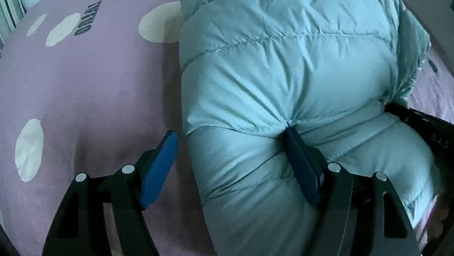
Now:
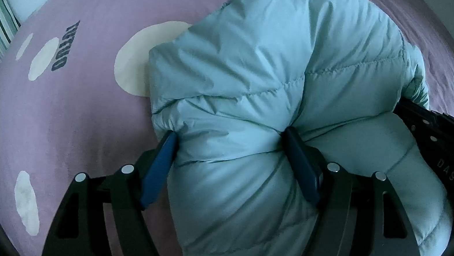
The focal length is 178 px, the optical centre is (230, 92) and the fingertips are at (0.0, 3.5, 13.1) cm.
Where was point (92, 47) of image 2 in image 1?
[115, 18]
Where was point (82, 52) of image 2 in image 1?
[106, 22]
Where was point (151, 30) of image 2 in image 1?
[168, 6]
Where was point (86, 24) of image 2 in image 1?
[108, 2]
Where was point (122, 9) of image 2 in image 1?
out of view
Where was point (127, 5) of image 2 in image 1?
out of view
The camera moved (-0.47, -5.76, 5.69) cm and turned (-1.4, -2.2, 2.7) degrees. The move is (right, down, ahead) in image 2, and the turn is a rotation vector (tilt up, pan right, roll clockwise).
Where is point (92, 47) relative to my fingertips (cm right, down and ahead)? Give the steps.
Same point in image 1: (115, 18)
Lens distortion: too large to triangulate
Depth ≈ 16.6 cm
Right of the camera ≈ -17.2 cm
Down from the camera ≈ -5.7 cm
From the fingertips = (right, down, depth) - fingertips = (-17.2, -5.7, 16.6) - (0.0, 3.5, 13.1) = (-17.2, -9.2, 3.5) cm
Would the fingertips close on that exact spot? no
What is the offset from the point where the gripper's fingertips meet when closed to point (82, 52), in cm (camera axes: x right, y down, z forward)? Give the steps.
Same point in image 1: (106, 22)
Lens distortion: too large to triangulate
Depth ≈ 16.3 cm
Right of the camera ≈ -18.8 cm
Down from the camera ≈ -5.1 cm
From the fingertips = (right, down, depth) - fingertips = (-18.8, -5.1, 16.3) - (0.0, 3.5, 13.1) = (-18.8, -8.6, 3.2) cm
Would the fingertips close on that exact spot? no
